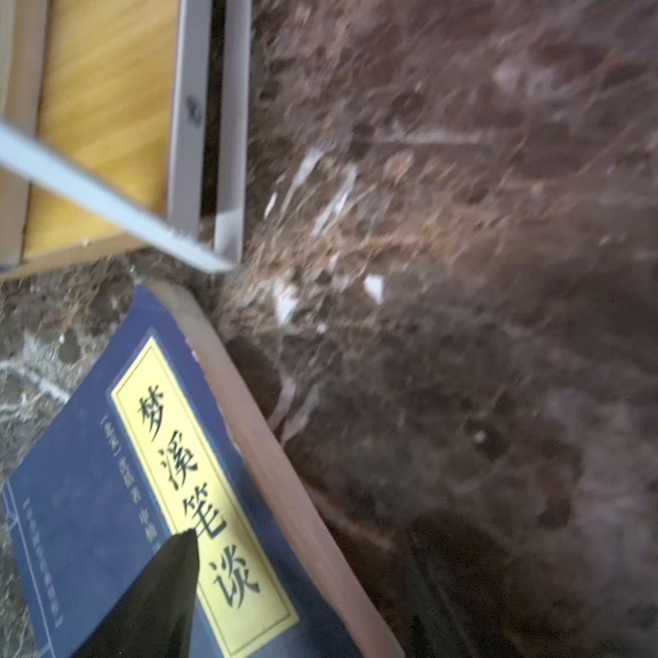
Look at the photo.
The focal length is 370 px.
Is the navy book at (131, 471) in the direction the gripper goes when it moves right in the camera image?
No
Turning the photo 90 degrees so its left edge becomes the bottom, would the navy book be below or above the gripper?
Below
